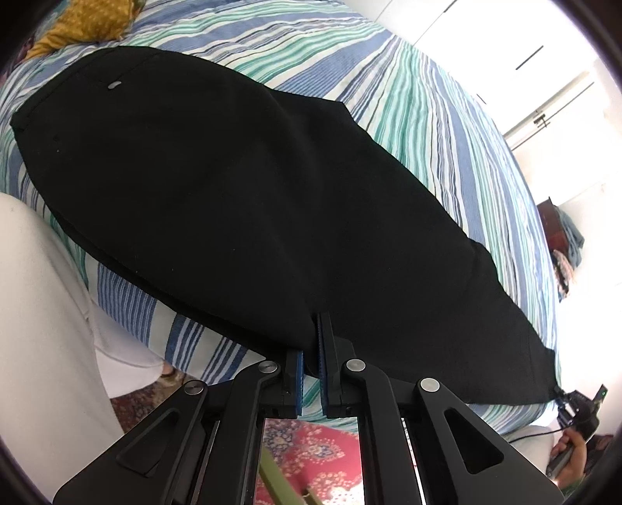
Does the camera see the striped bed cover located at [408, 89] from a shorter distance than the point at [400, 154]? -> No.
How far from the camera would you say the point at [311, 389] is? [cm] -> Somewhere near 12.4 centimetres.
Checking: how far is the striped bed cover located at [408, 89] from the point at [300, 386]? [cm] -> Best guess: 59.2 centimetres.
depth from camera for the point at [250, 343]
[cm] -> The camera is 11.5 centimetres from the point at [250, 343].
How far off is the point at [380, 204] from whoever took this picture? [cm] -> Its depth is about 18.9 centimetres.
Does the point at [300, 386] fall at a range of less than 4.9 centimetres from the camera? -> No.
